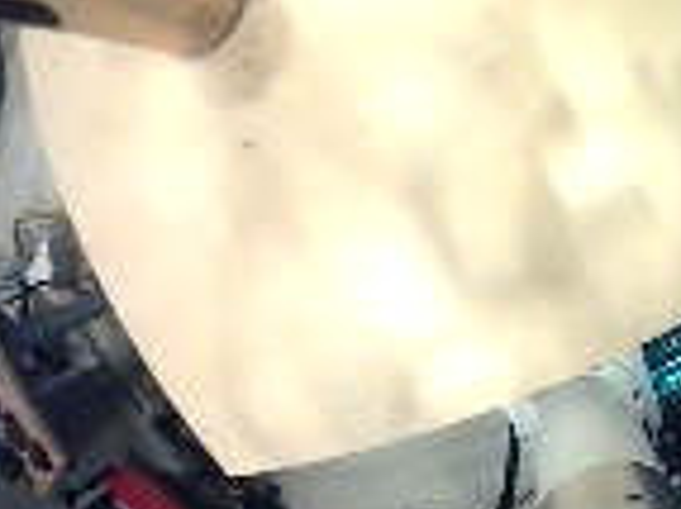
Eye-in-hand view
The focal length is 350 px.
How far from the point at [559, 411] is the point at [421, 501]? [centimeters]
139.8cm

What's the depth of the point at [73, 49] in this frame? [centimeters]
34.9cm

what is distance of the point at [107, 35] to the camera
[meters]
0.195m

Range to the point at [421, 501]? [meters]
1.287m

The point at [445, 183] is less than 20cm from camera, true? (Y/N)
N

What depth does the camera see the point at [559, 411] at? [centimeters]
24.3cm

